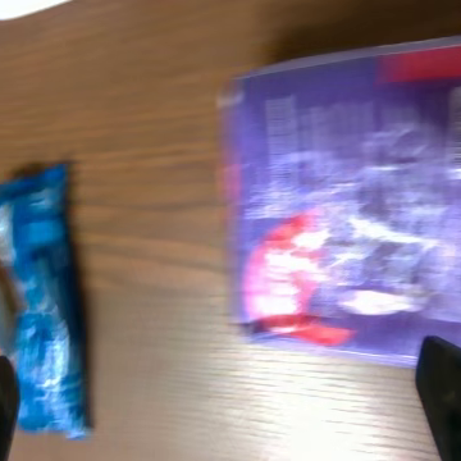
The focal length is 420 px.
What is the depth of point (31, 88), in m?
0.28
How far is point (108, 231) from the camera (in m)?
0.27
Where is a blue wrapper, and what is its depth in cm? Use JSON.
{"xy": [24, 206], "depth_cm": 25.5}
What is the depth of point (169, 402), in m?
0.28
